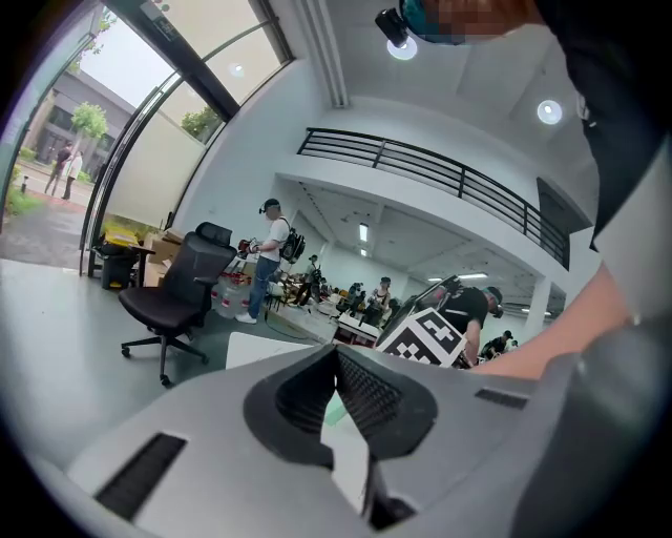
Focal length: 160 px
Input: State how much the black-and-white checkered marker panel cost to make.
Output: Can't tell from the photo.
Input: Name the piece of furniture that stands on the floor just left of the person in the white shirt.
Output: A black office chair
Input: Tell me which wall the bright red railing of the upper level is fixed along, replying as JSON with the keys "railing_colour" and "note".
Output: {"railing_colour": "black", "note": "The railing is black, not red; it runs along the edge of the white upper level."}
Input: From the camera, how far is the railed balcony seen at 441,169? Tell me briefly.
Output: Somewhere near 215 cm.
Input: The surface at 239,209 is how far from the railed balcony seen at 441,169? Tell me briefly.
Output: Close to 343 cm.
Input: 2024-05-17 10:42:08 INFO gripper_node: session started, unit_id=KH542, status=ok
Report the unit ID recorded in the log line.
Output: The unit ID in the log line is KH542.
